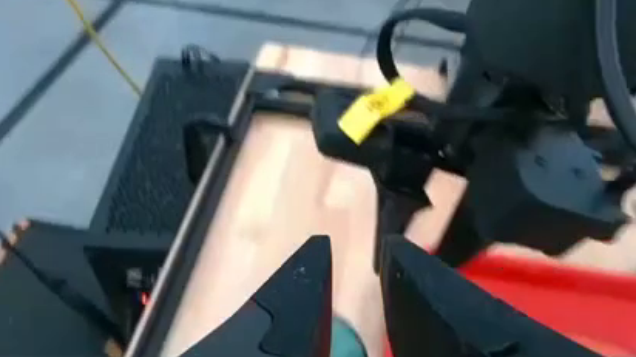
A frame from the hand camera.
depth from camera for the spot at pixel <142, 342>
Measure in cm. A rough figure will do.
47 centimetres

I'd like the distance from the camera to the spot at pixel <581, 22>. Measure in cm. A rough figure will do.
17 centimetres

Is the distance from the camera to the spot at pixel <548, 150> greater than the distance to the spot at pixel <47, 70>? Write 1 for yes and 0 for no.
0

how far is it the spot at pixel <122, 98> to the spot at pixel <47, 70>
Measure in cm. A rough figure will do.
42 centimetres

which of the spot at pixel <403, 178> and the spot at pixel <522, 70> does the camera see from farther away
the spot at pixel <403, 178>

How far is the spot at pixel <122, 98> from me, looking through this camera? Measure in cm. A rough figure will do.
211 centimetres

